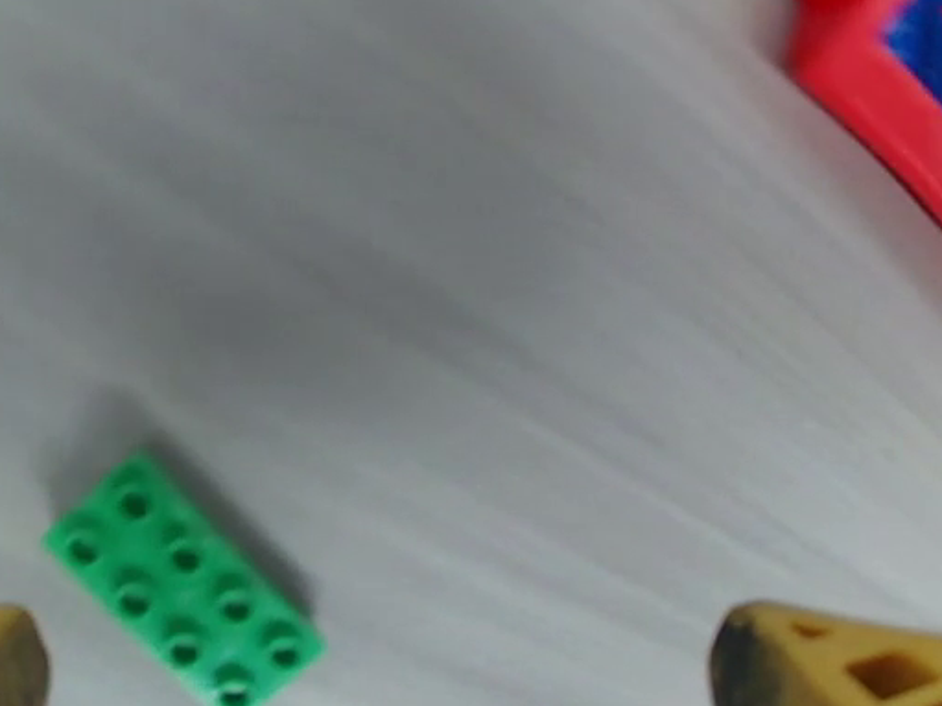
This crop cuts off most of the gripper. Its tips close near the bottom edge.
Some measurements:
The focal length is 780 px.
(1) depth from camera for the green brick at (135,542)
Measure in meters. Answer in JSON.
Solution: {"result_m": 0.159}
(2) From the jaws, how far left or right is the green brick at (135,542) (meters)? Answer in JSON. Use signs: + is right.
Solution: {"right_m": -0.052}
